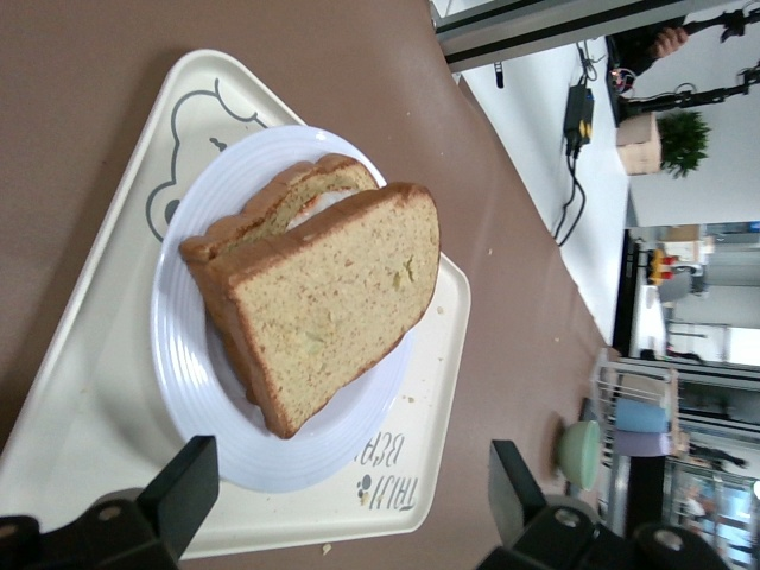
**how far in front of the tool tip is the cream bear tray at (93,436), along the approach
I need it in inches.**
1.9 inches

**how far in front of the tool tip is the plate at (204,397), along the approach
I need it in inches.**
2.5 inches

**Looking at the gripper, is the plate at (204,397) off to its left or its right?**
left

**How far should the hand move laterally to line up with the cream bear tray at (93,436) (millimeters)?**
126 millimeters left

